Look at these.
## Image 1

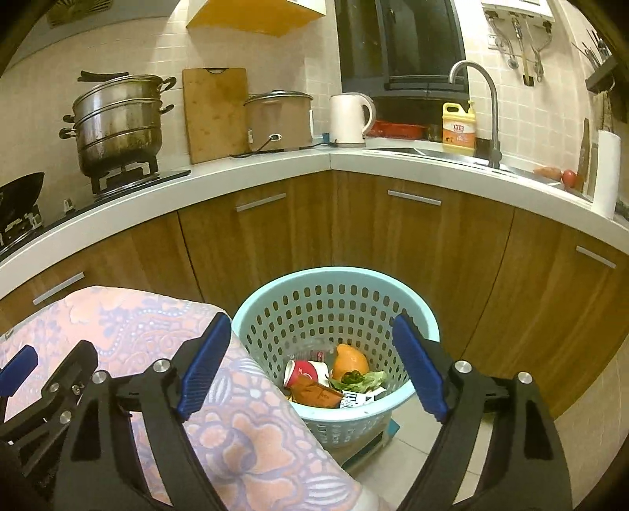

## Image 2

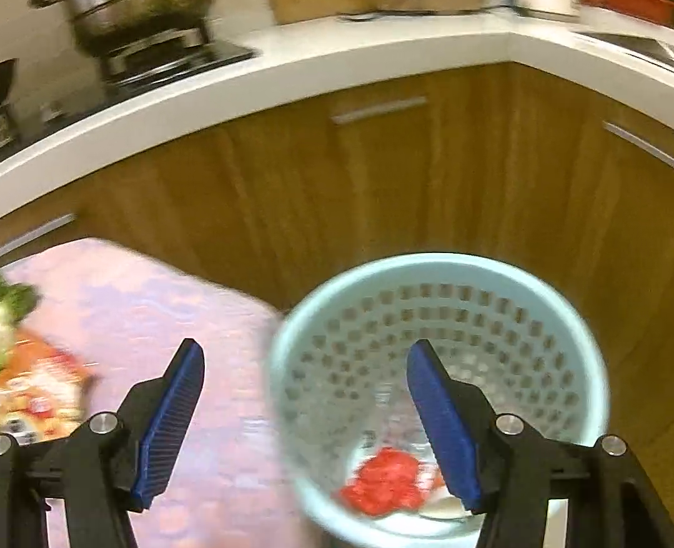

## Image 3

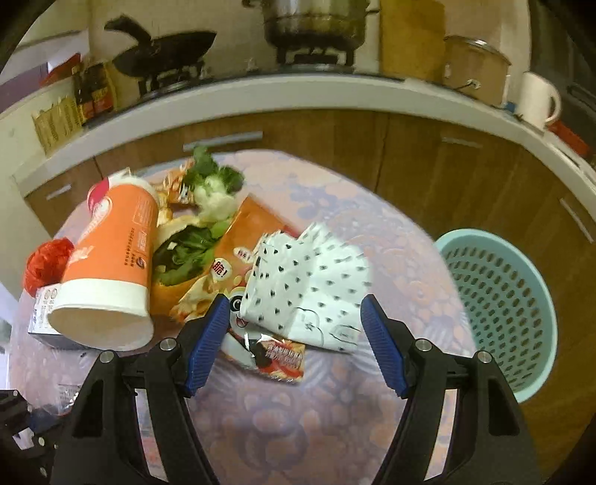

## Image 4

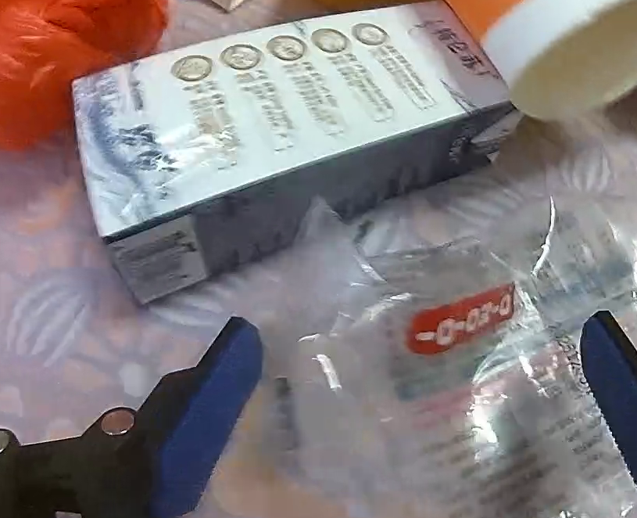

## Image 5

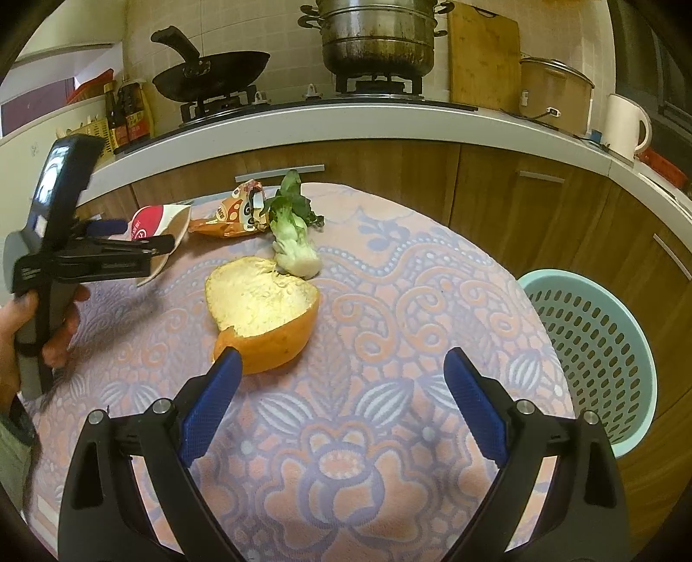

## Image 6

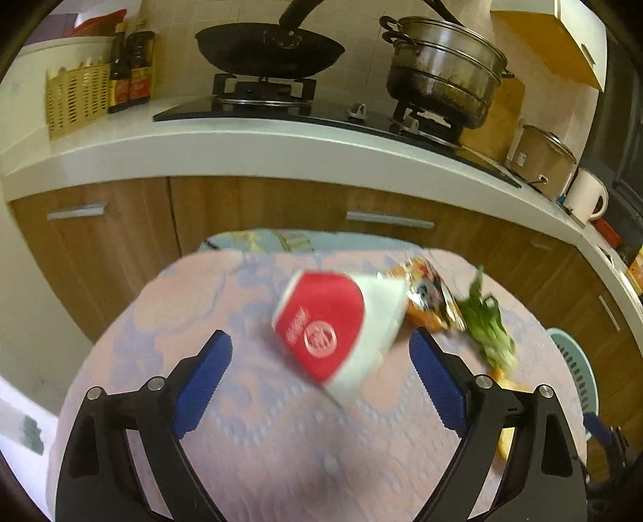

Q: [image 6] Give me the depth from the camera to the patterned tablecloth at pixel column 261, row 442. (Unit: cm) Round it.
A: roughly 12 centimeters
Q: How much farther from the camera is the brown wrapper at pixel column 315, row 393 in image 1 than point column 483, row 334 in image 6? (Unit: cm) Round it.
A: 11 centimeters
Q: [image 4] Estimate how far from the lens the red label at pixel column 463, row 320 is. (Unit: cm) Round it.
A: roughly 13 centimeters
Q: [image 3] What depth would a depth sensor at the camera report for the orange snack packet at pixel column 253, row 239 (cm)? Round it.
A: roughly 15 centimeters
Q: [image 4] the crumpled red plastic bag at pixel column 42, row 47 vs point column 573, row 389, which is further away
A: point column 573, row 389
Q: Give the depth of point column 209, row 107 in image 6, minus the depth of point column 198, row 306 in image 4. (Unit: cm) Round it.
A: 17 centimeters
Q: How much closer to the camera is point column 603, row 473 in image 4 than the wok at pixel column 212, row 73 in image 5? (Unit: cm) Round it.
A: 27 centimeters
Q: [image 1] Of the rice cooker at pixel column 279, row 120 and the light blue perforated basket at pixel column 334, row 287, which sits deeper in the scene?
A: the rice cooker
